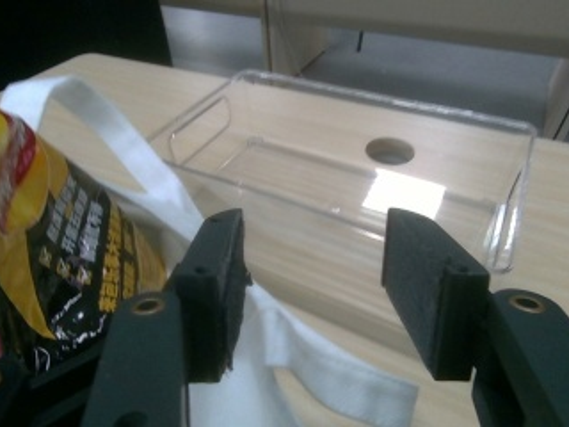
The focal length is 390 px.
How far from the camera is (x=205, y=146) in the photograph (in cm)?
42.2

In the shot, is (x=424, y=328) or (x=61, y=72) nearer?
(x=424, y=328)

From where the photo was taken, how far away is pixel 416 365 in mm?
238

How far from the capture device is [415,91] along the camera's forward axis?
1784mm

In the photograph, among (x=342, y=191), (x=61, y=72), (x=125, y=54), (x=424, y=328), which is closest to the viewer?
(x=424, y=328)

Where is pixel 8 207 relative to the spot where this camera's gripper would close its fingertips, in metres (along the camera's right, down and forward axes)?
(-0.093, -0.009, 0.006)

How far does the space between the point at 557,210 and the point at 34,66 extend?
58.63 inches

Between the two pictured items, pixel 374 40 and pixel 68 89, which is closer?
pixel 68 89

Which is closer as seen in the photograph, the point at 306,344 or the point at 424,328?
the point at 424,328

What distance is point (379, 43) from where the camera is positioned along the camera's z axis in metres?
2.18

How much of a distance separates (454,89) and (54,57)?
1.64 meters

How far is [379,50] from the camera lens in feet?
6.94

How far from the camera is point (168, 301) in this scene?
0.07 meters

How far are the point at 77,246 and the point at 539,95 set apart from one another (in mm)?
2039

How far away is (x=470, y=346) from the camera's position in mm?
73

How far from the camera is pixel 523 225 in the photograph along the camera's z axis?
319 mm

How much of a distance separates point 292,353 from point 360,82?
182.0cm

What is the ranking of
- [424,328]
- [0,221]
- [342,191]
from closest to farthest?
[424,328] < [0,221] < [342,191]

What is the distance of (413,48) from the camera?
82.83 inches

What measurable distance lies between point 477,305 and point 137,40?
1.59 m

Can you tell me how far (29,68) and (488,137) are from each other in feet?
4.59

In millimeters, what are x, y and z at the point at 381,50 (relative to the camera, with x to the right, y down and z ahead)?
(529, -890, 2115)

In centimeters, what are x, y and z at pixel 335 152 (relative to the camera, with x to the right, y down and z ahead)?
(5.3, -6.4, 40.5)

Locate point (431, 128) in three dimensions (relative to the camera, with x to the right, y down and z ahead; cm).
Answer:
(16.2, -9.3, 42.8)

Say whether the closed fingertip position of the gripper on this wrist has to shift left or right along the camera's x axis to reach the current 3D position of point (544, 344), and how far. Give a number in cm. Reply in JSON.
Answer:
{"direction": "right", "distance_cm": 3.1}

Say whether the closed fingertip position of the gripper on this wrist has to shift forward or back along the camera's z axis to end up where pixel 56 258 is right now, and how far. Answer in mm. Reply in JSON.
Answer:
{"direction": "forward", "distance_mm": 21}

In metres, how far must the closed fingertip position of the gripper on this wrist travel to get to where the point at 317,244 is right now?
0.20
